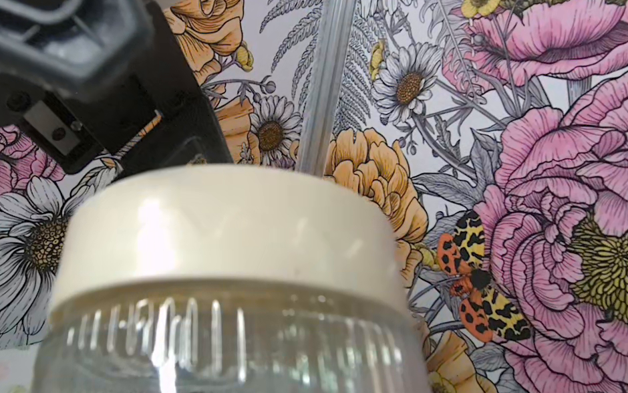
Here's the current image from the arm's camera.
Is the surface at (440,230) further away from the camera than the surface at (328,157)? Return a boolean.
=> False
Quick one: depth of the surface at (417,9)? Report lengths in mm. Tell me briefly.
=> Its depth is about 677 millimeters.
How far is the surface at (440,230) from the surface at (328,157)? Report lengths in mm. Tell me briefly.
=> Roughly 249 millimeters in a straight line.
